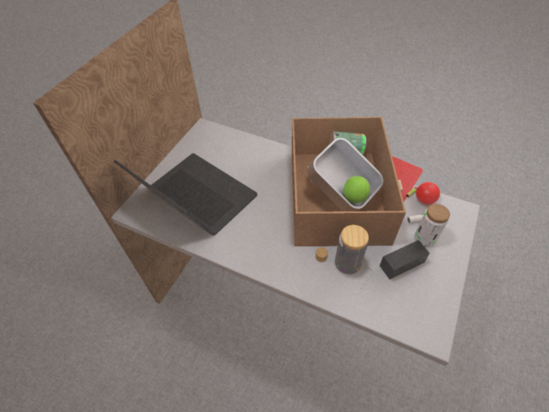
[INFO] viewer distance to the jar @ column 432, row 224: 1.10 m
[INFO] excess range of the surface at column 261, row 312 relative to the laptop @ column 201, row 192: 0.44 m
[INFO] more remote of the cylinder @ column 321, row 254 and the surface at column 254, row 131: the surface at column 254, row 131
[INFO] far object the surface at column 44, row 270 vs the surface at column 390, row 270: the surface at column 44, row 270
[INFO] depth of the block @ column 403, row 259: 1.10 m
